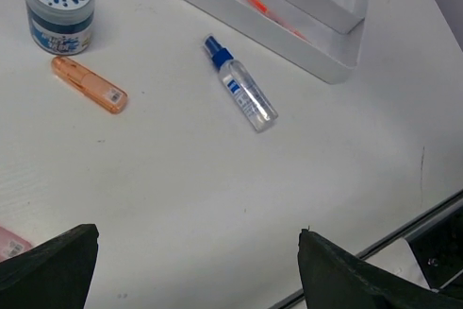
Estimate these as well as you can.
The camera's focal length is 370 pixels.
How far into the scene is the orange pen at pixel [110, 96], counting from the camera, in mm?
Close to 392 millimeters.
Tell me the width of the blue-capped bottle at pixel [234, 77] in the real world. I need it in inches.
Somewhere near 1.3 inches.
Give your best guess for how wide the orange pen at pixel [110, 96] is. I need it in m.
The orange pen at pixel [110, 96]: about 0.025 meters.
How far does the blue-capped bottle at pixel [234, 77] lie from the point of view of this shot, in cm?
The blue-capped bottle at pixel [234, 77] sits about 44.3 centimeters away.
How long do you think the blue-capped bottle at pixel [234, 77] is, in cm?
Probably 13.3 centimeters.
